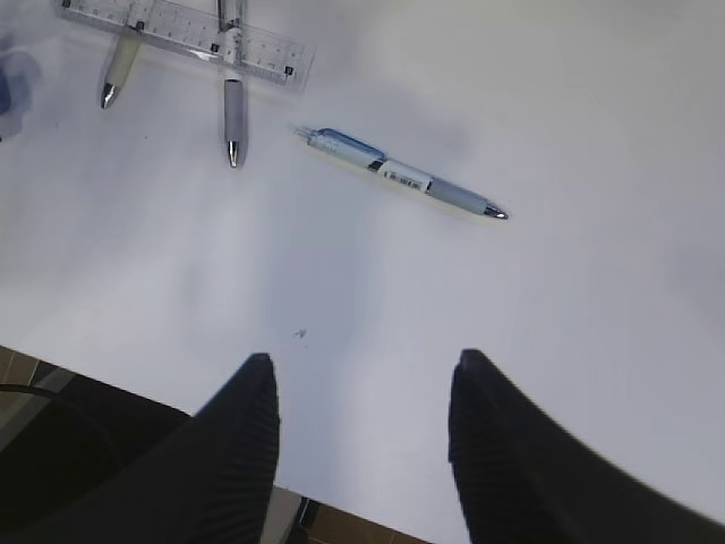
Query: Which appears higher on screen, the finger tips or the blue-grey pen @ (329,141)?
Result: the blue-grey pen @ (329,141)
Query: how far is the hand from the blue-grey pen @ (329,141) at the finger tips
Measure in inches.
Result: 10.1 inches
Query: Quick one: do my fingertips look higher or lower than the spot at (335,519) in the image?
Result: higher
